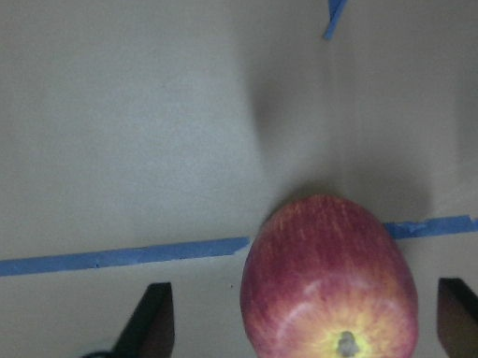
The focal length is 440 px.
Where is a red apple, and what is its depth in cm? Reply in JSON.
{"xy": [329, 290], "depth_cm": 16.7}
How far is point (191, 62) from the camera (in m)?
0.195
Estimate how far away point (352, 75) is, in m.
0.194
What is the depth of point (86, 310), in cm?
24.1
